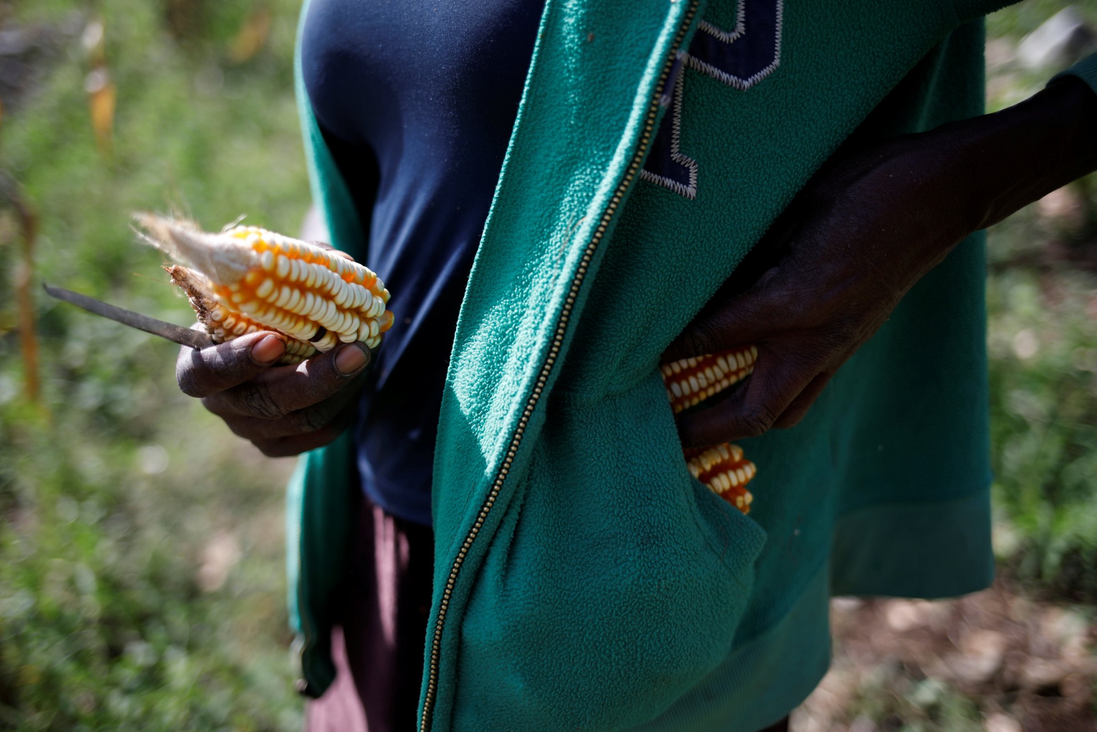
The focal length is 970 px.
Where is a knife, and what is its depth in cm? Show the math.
Location: (132, 319)
Endpoints: (41, 284), (215, 343)
Size in pixels = √((215 - 41)² + (343 - 284)²) = 184 px
Physical size ≈ 9.2 cm
Depth = focal length × physical size / size in pixels = 970 × 9.2 / 184 = 48.5 cm
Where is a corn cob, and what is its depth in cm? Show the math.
Location: (272, 286)
Endpoints: (143, 236), (391, 326)
Size in pixels = √((391 - 143)² + (326 - 236)²) = 264 px
Physical size ≈ 12.9 cm
Depth = focal length × physical size / size in pixels = 970 × 12.9 / 264 = 47.4 cm
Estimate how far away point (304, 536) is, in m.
0.678
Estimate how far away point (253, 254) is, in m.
0.452
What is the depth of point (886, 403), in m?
0.672
